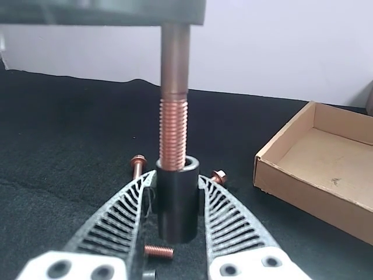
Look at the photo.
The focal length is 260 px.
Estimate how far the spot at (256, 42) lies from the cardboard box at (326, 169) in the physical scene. 22.7 cm.
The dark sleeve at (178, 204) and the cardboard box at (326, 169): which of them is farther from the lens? The cardboard box.
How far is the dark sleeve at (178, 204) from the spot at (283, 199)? 18.2 cm.
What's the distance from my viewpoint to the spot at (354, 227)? 22.2 cm.
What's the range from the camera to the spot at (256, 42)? 42.0 cm.
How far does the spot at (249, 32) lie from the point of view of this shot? 41.7 cm.
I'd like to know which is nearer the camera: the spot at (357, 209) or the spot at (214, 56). The spot at (357, 209).
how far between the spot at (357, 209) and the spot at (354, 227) 2.1 cm.
